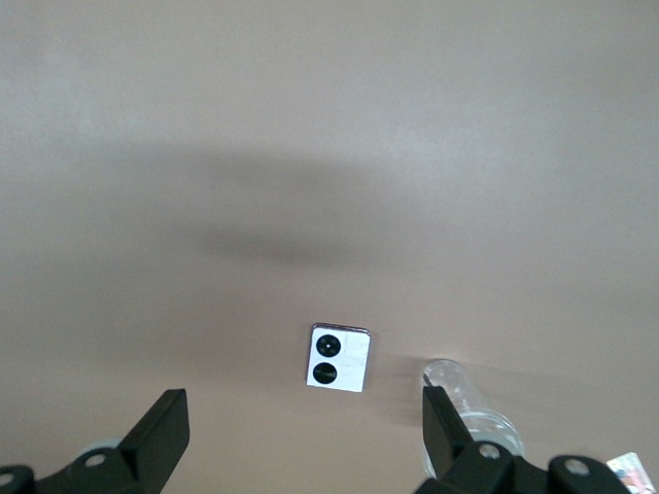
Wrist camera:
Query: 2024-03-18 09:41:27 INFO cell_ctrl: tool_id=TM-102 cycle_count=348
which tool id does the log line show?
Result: The tool id is TM-102.
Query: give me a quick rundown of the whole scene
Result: A plain greyish-beige surface with soft shadows fills most of the view, and a small white rectangular device with two dark lenses lies on it. Two black gripper fingers come in from the bottom corners. A clear, see-through container is partly hidden behind the right one, with the corner of a printed card or packet at the far right edge.
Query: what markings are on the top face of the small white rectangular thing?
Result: two black circles
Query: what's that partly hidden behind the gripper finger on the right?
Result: It's a clear, see-through container that looks like a cup or glass.
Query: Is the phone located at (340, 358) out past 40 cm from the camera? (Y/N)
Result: Y
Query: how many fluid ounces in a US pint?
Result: 16 US fl oz
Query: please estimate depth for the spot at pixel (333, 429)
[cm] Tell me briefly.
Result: Somewhere near 55.7 cm.
